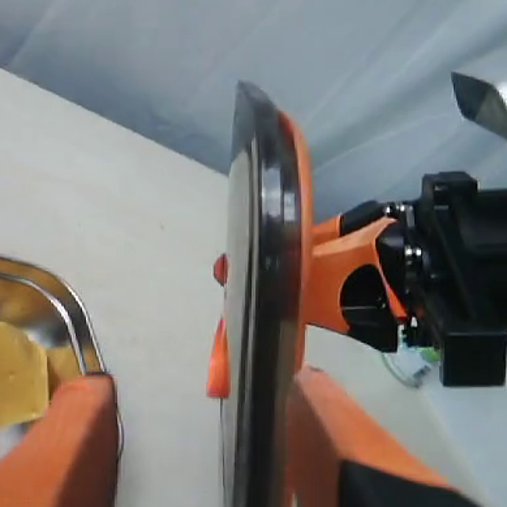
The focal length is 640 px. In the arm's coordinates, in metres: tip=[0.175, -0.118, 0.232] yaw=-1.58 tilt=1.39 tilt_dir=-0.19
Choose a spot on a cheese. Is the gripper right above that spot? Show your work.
Cheese: pixel (7, 369)
Where the gripper would land: below the picture
Offset right in the picture ≈ 0.042 m
Offset up in the picture ≈ 0.180 m
Picture right, in the arm's axes = (cos(yaw), sin(yaw)) = (cos(-1.58), sin(-1.58)) = (-0.009, -1.000)
Picture up, in the arm's axes = (-sin(yaw), cos(yaw)) = (1.000, -0.009)
Move = offset right × picture right + offset up × picture up = 0.042 × (-0.009, -1.000) + 0.180 × (1.000, -0.009) = (0.180, -0.044) m
New position = tip + move = (0.175, -0.118) + (0.180, -0.044) = (0.355, -0.162) m
Distance to move = √(0.180² + (-0.044)²) = 0.185 m
Lined up (within 0.02 m)? 0.185 ≥ 0.02, so no
